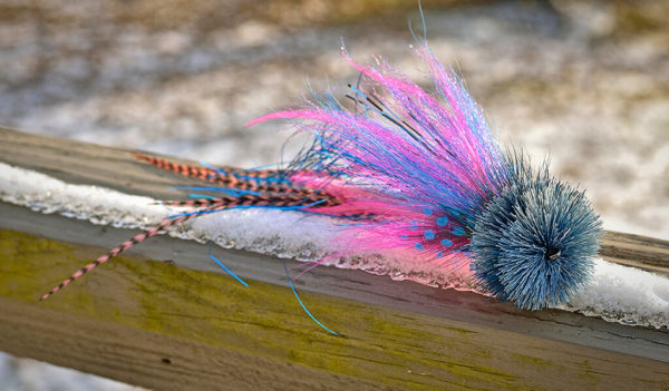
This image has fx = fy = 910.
Q1. The bushy blue head width in cm?
A1. Around 4.5 cm.

Q2. I need the width of the fly fishing lure. Give it in cm.
A2. Around 6.6 cm.

